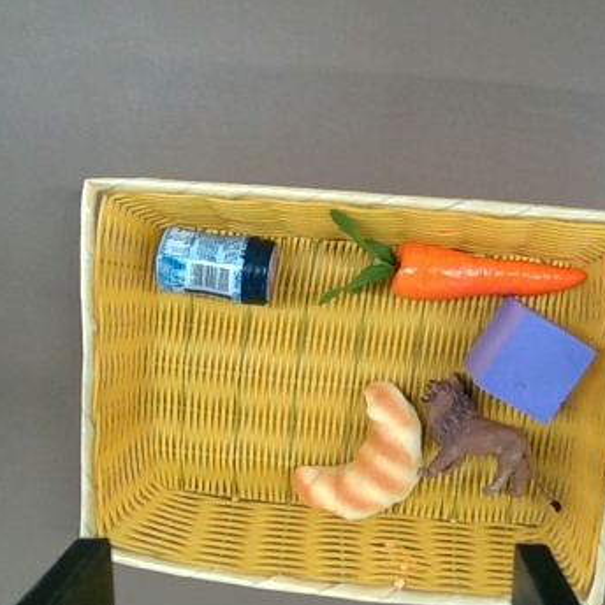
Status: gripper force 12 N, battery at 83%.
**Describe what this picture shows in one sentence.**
A yellow wicker basket on a grey surface holds a small labelled container with a dark lid, a carrot, a purple block, a toy croissant and a toy lion, with dark gripper fingers at the bottom edge.

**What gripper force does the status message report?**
12 N

**Check whether the yellow wicker basket seen at (152,466) sits less than 0.2 metres away from the jaw tips.**
No.

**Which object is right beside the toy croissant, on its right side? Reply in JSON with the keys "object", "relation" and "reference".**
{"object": "toy lion", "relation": "next to", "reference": "toy croissant"}

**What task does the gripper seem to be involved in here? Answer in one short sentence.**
It seems to be picking items from a container or placing them in it.

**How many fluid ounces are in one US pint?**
16 fluid ounces

